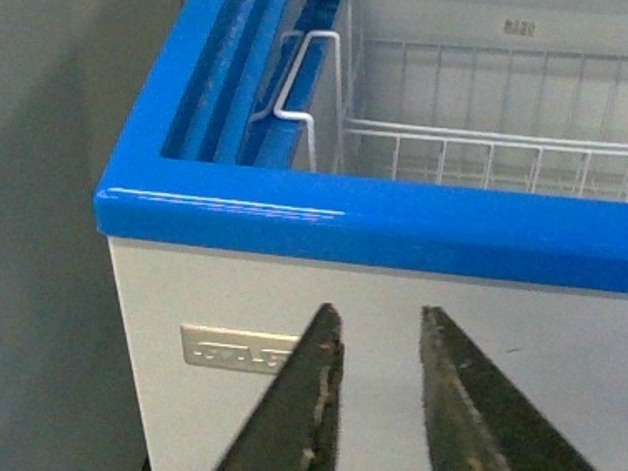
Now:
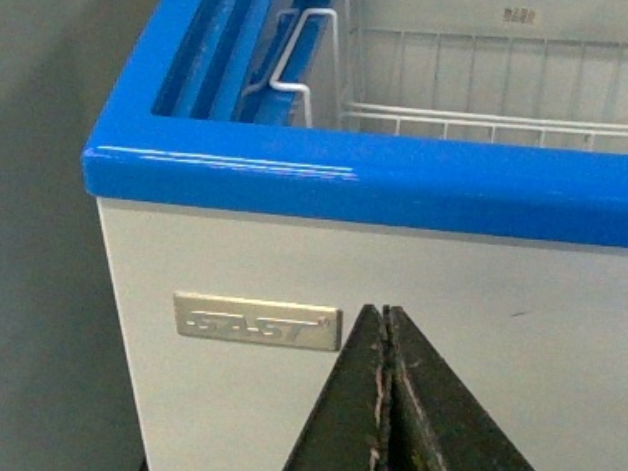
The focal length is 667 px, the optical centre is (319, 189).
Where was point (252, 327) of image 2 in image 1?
[257, 357]
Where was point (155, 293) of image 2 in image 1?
[163, 326]
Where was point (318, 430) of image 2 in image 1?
on the gripper
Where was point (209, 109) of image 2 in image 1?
[215, 144]
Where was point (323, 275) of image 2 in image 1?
hidden
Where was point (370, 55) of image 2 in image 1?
[371, 66]
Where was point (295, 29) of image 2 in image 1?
[299, 53]
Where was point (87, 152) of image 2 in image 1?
[100, 193]
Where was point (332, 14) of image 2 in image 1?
[334, 36]
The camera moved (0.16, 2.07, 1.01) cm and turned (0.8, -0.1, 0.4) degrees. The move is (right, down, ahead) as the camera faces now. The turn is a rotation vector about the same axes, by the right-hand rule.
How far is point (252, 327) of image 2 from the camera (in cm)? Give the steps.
Match in image 1: (257, 357)
Lens distortion: small
With the camera's turn undone = (257, 357) rotated by (-0.8, 0.1, -0.4) degrees = (259, 367)
Parallax in y = 367 - 327 = 40 px
Pixels from centre = 367 - 189 = 178 px
Depth = (focal length * move down - pixels from centre * move ahead) / parallax = (667 * 2.07 - 178 * 1.01) / 40 = (1380.69 - 179.78) / 40 = 1200.91 / 40 = 30.0 cm
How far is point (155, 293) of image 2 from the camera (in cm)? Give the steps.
Match in image 1: (163, 326)
Lens distortion: small
With the camera's turn undone = (163, 326) rotated by (-0.8, 0.1, -0.4) degrees = (165, 337)
Parallax in y = 337 - 293 = 44 px
Pixels from centre = 337 - 189 = 148 px
Depth = (focal length * move down - pixels from centre * move ahead) / parallax = (667 * 2.07 - 148 * 1.01) / 44 = (1380.69 - 149.48) / 44 = 1231.21 / 44 = 28.0 cm
